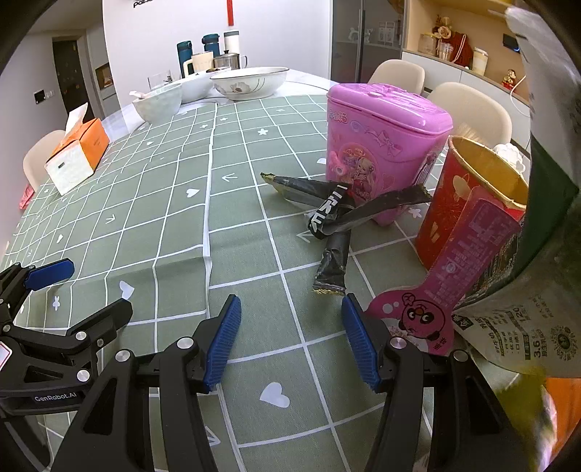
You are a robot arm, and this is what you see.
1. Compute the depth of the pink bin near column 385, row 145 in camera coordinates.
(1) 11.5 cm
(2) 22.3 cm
1
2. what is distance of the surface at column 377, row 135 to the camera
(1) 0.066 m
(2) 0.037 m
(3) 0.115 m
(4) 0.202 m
3
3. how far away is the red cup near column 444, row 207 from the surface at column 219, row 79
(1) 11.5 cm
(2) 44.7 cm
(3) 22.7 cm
2
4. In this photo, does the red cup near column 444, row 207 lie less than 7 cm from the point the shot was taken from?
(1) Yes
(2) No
2
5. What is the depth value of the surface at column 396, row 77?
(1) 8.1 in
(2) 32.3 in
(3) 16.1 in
2
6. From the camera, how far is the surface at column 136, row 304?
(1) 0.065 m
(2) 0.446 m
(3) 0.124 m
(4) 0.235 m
3
